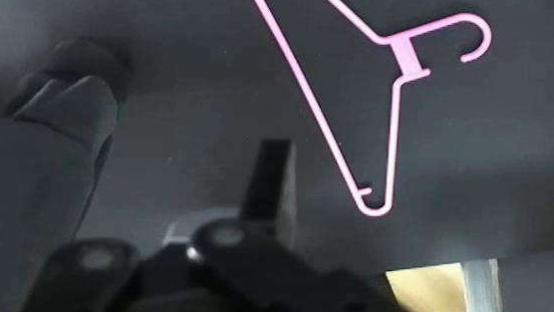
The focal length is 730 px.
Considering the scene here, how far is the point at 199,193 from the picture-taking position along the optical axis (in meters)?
0.875

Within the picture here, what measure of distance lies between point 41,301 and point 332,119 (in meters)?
0.686

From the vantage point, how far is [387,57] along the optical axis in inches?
28.42

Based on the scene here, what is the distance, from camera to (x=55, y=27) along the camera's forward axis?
747mm

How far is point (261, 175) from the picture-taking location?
0.142 metres

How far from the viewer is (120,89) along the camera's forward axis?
75.2 cm

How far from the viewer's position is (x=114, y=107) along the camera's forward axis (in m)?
0.633

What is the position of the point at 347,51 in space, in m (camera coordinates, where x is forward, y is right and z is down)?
(0.724, 0.070, -0.105)

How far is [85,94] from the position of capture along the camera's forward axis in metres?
0.601

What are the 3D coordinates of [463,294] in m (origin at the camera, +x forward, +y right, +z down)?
(0.962, 0.247, 0.182)

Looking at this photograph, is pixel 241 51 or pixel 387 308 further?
pixel 241 51

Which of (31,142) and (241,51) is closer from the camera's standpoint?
(31,142)

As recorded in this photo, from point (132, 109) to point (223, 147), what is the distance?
0.349ft

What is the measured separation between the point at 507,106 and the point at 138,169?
1.379 ft

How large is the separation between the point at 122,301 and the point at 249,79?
662 mm

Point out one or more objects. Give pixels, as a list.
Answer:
- pink hanger (404, 54)

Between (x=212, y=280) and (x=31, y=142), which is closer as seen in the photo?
(x=212, y=280)

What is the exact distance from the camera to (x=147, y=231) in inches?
36.48
